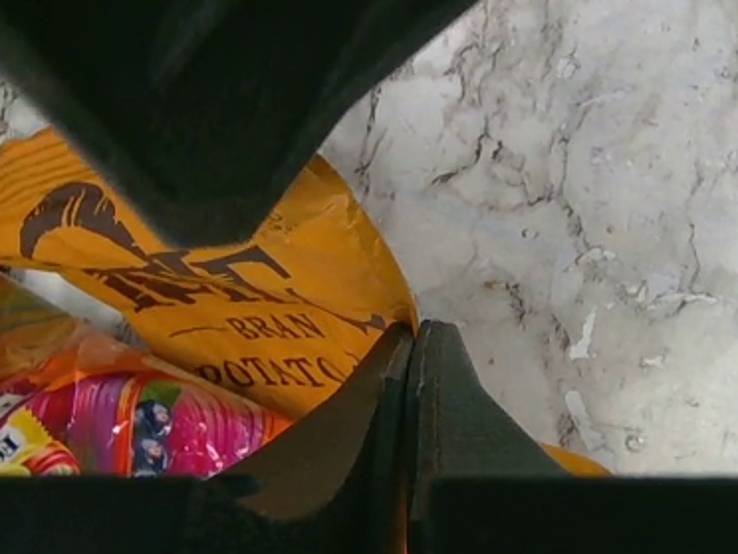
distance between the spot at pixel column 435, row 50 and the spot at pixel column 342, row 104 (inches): 8
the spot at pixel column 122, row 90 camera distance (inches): 3
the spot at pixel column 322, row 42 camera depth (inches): 3
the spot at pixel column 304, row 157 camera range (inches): 4
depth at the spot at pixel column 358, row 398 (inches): 4
